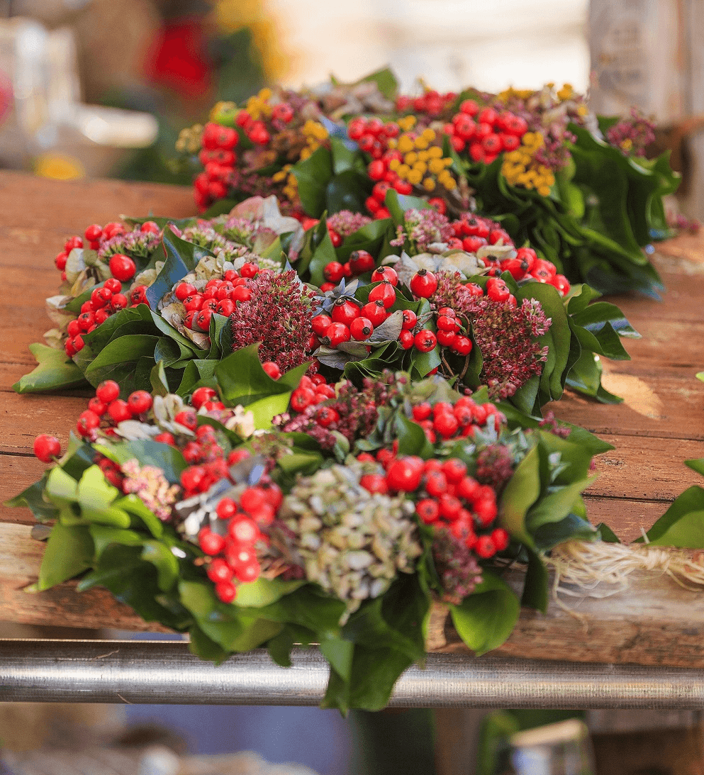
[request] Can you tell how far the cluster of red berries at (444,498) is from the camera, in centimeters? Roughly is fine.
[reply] Around 44 centimeters
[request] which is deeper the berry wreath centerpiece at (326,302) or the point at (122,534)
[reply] The berry wreath centerpiece at (326,302)
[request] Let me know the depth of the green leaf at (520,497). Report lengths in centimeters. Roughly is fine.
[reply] Around 44 centimeters
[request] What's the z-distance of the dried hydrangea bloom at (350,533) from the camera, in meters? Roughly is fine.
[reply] Around 0.43 meters
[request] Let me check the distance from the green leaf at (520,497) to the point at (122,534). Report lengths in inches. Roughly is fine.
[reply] Around 6 inches
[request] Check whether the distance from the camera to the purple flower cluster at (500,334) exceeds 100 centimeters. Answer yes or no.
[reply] No
